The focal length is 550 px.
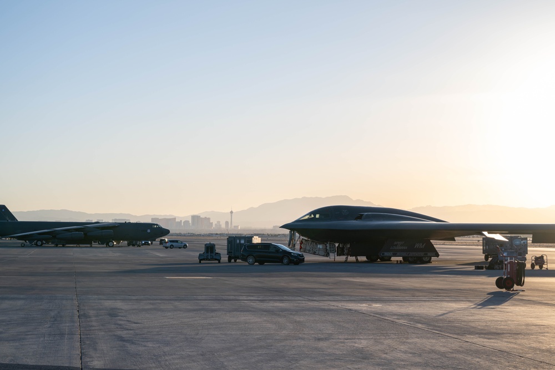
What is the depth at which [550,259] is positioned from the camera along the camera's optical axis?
62094mm

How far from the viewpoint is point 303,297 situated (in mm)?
20062

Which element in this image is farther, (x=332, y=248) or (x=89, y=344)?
(x=332, y=248)

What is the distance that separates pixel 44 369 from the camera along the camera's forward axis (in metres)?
9.09

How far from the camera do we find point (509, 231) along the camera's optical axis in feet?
147

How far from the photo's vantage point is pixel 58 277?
91.9 feet

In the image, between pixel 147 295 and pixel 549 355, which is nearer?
pixel 549 355

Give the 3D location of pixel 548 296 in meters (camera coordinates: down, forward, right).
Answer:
(4.33, 21.36, 10.50)

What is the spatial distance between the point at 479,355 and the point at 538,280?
2194 cm

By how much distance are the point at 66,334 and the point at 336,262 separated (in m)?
37.4

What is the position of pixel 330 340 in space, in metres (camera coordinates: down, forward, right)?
(3.36, 11.89, 1.15)

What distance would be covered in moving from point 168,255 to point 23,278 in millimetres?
31492

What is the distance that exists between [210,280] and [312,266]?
47.9 ft

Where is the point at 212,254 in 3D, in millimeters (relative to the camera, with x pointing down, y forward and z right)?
(5819, 46156, -5423)

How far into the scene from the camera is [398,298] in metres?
20.1

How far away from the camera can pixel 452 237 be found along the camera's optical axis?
4891 centimetres

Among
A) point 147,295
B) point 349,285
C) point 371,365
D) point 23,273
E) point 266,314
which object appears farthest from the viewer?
point 23,273

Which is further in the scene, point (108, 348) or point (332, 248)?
point (332, 248)

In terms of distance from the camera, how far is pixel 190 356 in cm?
1020

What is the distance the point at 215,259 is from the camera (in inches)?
1817

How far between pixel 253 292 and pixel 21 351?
11.8m

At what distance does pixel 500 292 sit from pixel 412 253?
24317mm

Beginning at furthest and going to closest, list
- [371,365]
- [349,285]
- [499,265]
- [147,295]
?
1. [499,265]
2. [349,285]
3. [147,295]
4. [371,365]
